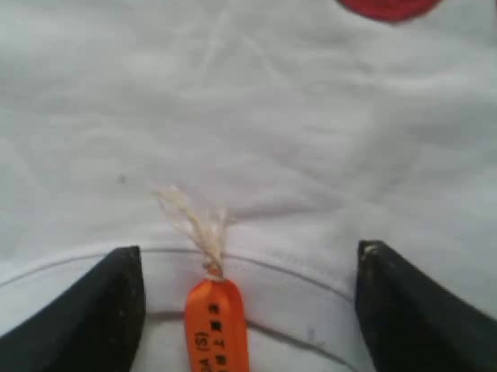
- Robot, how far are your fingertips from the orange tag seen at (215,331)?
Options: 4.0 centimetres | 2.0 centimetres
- 2.0 centimetres
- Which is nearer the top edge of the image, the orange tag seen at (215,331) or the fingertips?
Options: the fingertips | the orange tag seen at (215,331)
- the fingertips
